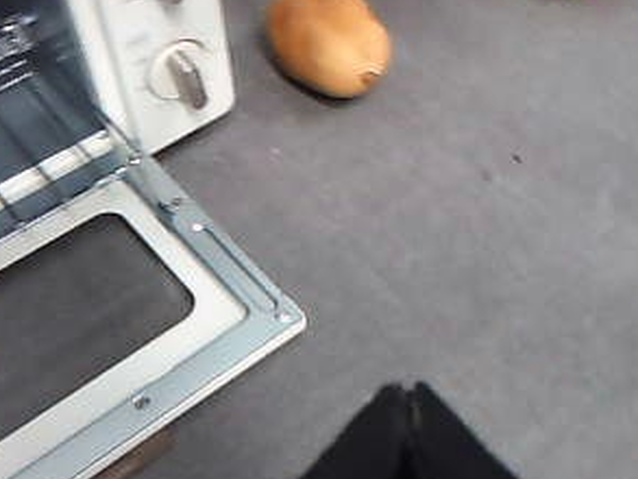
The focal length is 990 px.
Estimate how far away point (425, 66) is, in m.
0.656
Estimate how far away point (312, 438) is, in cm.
49.4
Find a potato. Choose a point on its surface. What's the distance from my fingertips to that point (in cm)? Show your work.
Where the fingertips would meet: at (412, 454), depth ≈ 12.3 cm
Potato: at (325, 40), depth ≈ 59.4 cm
Ahead = object depth - fingertip depth = 59.4 - 12.3 = 47.1 cm
Right of the fingertips ≈ -4.8 cm
Down from the fingertips ≈ -13.6 cm
Total distance = √(ahead² + right² + down²) = √(47.1² + (-4.8)² + (-13.6)²) = 49.3 cm
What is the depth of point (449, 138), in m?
0.618
